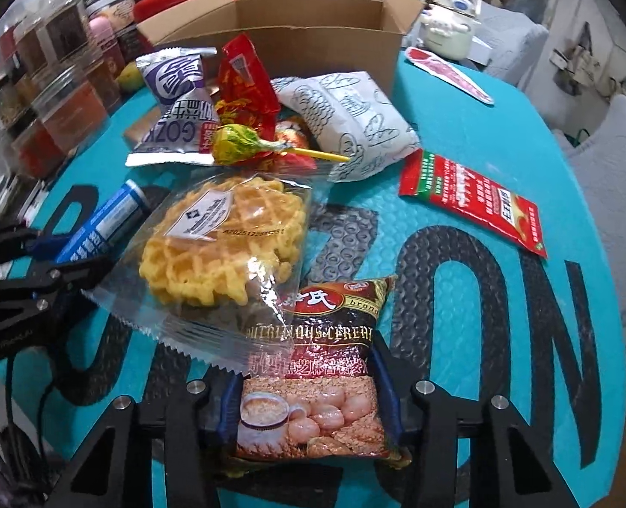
- Which is farther from the spot the photo was taken from, the wrapped waffle near (222, 248) or the spot at (339, 149)?
= spot at (339, 149)
- Which is farther from the spot the photo was taken from, the white bread bag near (355, 119) or the teal mat near (466, 102)?
= teal mat
- Which is farther from the spot the photo was taken from, the brown cereal packet near (317, 380) or the red sauce sachet near (475, 201)?
= red sauce sachet
- Which is farther from the spot the photo was taken from, the spot at (440, 120) or the spot at (307, 124)?
= spot at (440, 120)
- Which is farther from the spot the photo was taken from, the spot at (339, 232) or the spot at (139, 252)?
= spot at (339, 232)
